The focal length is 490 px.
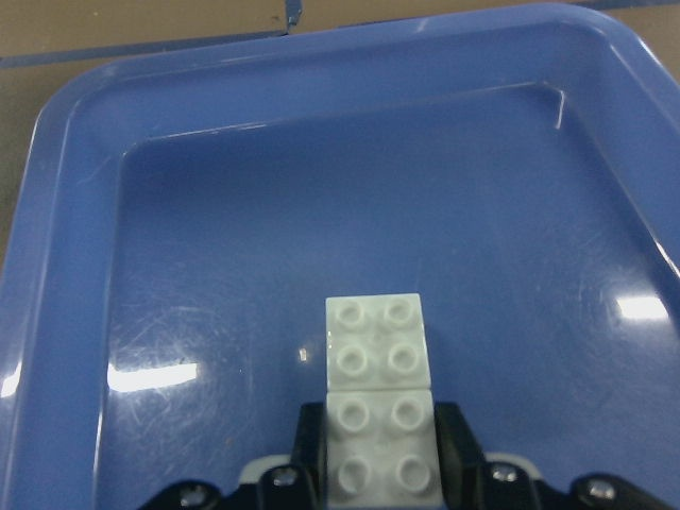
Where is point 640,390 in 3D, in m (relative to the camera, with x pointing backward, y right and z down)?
(-0.167, 0.101, 0.046)

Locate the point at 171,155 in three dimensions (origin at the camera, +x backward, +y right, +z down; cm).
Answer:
(-23.3, -8.0, -4.7)

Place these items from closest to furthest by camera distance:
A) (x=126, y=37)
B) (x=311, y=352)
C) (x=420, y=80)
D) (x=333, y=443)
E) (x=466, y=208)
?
(x=333, y=443)
(x=311, y=352)
(x=466, y=208)
(x=420, y=80)
(x=126, y=37)

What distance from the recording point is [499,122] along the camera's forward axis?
0.776 ft

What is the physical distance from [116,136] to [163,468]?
150 millimetres

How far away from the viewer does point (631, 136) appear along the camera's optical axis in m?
0.207

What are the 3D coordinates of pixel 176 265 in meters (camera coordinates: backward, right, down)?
(-0.201, -0.067, 0.004)

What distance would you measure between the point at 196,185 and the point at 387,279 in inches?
3.83

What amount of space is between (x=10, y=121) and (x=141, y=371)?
0.165 metres

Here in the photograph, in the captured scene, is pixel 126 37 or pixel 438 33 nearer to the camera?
pixel 438 33

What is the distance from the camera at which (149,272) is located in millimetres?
199

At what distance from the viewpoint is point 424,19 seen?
231 mm

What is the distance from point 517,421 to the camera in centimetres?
16.4

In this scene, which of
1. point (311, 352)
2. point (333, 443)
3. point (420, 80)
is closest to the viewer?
point (333, 443)

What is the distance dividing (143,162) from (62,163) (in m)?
0.039

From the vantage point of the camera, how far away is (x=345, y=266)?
0.198 metres

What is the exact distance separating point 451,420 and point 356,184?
4.46 inches

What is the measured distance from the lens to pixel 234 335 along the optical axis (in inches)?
7.23

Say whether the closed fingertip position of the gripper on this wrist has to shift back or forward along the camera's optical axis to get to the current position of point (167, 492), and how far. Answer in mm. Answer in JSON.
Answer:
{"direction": "back", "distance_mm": 56}

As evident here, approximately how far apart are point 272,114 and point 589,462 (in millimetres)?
193

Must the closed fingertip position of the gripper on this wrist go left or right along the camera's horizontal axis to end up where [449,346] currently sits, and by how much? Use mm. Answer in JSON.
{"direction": "right", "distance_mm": 27}

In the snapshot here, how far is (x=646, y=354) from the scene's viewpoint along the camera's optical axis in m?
0.174

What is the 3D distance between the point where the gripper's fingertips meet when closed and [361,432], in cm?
1.6

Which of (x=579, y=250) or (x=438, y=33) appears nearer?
(x=579, y=250)

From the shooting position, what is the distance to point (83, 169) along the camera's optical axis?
212 mm

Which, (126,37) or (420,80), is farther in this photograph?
(126,37)

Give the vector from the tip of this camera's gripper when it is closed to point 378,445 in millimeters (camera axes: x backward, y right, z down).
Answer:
(16, -1, -2)
